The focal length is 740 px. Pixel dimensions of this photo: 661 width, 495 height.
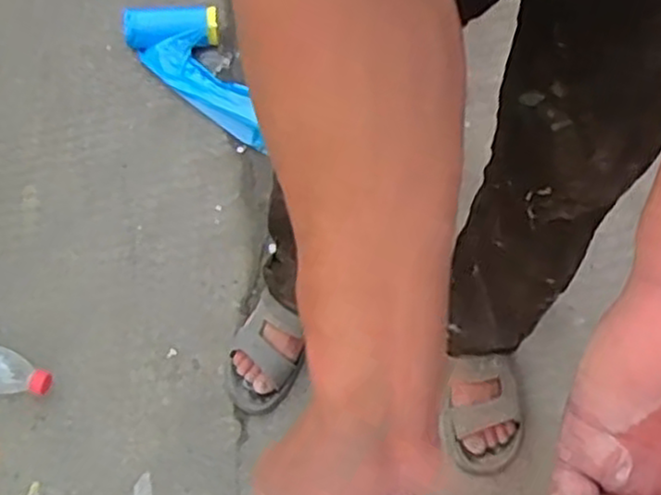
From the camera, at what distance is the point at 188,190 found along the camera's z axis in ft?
3.987

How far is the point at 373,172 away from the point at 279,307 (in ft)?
2.506

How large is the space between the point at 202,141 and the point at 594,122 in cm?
77.6

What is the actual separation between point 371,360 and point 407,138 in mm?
97

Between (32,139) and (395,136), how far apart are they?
3.707 feet

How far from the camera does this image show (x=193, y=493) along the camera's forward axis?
98.4 centimetres

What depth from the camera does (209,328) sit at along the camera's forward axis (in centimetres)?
109.4

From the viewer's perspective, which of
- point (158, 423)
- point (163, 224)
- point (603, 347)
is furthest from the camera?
point (163, 224)

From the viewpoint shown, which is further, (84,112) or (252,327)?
(84,112)

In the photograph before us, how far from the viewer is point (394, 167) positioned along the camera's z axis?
31.0 cm

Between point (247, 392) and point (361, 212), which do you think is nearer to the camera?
point (361, 212)

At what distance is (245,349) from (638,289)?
80.5 cm

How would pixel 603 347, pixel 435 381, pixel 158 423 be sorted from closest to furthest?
pixel 603 347, pixel 435 381, pixel 158 423

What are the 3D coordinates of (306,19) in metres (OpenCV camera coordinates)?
(-0.010, -0.095, 0.302)

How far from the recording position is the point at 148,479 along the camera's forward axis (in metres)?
0.988

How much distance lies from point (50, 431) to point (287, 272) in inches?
15.32

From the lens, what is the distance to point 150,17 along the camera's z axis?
1380mm

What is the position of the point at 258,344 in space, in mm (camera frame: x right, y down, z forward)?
(-102, 135, 1039)

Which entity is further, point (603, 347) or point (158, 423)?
point (158, 423)

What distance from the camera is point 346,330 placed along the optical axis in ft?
1.064

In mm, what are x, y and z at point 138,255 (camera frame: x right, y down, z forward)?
(-298, 12, 1135)

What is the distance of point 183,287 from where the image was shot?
3.671 ft

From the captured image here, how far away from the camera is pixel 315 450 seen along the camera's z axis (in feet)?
1.099
